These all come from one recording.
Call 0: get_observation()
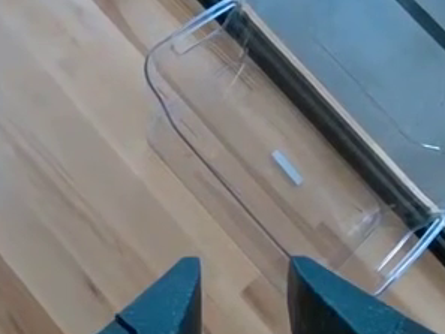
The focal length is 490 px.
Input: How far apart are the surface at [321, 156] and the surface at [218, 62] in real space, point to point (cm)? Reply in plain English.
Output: The surface at [321, 156] and the surface at [218, 62] are 14.7 cm apart.
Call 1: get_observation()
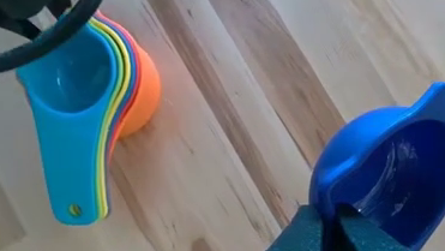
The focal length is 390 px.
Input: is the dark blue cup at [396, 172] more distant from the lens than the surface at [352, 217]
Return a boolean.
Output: true
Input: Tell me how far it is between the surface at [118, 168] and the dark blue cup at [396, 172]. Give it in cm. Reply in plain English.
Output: Going straight from the surface at [118, 168] to the dark blue cup at [396, 172] covers 25.5 cm.
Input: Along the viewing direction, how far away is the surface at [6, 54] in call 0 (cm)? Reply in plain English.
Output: Relative to the camera, the surface at [6, 54] in call 0 sits at a depth of 46.0 cm.
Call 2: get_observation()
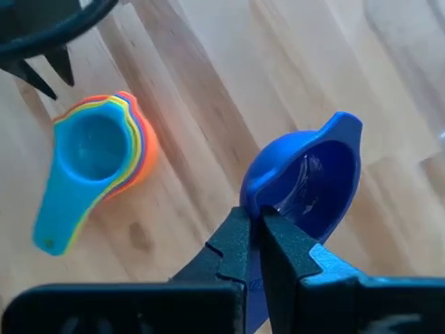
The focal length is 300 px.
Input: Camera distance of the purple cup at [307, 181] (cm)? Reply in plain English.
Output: From where the picture was taken, the purple cup at [307, 181] is about 13.5 cm away.
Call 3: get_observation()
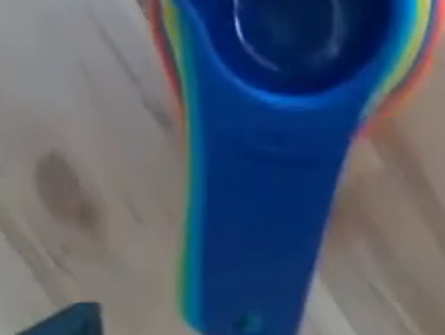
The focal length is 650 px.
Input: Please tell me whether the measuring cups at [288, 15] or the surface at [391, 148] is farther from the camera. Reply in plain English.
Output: Between the measuring cups at [288, 15] and the surface at [391, 148], the one lying at greater depth is the surface at [391, 148].
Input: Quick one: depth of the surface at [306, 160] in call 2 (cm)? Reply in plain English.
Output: The distance between the camera and the surface at [306, 160] in call 2 comes out to 13.1 cm.
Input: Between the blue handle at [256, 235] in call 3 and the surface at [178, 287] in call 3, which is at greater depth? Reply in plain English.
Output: When the blue handle at [256, 235] in call 3 and the surface at [178, 287] in call 3 are compared by camera distance, the farther is the surface at [178, 287] in call 3.
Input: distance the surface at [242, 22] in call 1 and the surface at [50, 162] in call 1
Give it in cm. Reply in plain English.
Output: The estimated distance from the surface at [50, 162] in call 1 to the surface at [242, 22] in call 1 is 17.9 cm.
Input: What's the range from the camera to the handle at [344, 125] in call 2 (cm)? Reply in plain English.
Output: The camera is separated from the handle at [344, 125] in call 2 by 11.7 cm.
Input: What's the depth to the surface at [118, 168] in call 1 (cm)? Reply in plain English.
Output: Seen from the camera, the surface at [118, 168] in call 1 lies at a depth of 33.5 cm.
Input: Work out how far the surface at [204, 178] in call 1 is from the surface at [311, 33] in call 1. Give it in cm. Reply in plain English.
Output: Going straight from the surface at [204, 178] in call 1 to the surface at [311, 33] in call 1 covers 14.8 cm.
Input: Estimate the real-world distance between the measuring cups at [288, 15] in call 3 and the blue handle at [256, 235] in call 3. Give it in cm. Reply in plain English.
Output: The 3D distance between the measuring cups at [288, 15] in call 3 and the blue handle at [256, 235] in call 3 comes to 6.1 cm.
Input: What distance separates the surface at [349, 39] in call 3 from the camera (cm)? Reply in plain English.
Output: The range from the camera to the surface at [349, 39] in call 3 is 17.6 cm.
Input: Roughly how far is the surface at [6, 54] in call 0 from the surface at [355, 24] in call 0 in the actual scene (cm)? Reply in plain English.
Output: The distance of the surface at [6, 54] in call 0 from the surface at [355, 24] in call 0 is about 158.1 cm.
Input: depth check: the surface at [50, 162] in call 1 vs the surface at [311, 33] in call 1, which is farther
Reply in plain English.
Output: Of the surface at [50, 162] in call 1 and the surface at [311, 33] in call 1, the one sitting further away is the surface at [311, 33] in call 1.
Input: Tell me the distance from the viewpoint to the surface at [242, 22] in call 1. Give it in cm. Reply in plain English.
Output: Looking through the camera, the surface at [242, 22] in call 1 is about 33.2 cm away.
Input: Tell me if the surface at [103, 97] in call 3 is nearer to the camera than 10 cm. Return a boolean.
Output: false
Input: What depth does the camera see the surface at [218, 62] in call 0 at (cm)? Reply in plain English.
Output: The distance from the camera to the surface at [218, 62] in call 0 is 51.9 cm.
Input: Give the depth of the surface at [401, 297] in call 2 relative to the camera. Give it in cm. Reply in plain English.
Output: The camera sees the surface at [401, 297] in call 2 at a depth of 3.4 cm.
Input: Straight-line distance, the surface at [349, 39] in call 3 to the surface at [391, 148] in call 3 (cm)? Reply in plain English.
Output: Going straight from the surface at [349, 39] in call 3 to the surface at [391, 148] in call 3 covers 7.6 cm.
